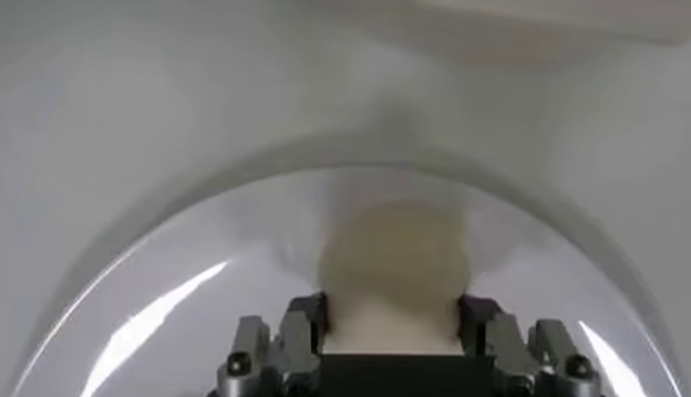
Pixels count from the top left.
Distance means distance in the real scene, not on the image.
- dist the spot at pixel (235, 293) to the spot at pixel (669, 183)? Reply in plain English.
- They're about 9.0in apart.
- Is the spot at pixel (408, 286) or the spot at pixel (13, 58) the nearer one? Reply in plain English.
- Should be the spot at pixel (408, 286).
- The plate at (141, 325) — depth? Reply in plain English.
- It's 9.4in away.
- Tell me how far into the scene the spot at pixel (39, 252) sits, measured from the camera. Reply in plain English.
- Somewhere near 10.1in.
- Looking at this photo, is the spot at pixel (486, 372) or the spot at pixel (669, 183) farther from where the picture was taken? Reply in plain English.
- Probably the spot at pixel (669, 183).
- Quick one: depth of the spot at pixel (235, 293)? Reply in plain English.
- Somewhere near 9.6in.
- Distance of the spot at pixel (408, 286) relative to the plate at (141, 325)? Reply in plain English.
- Around 4.8in.
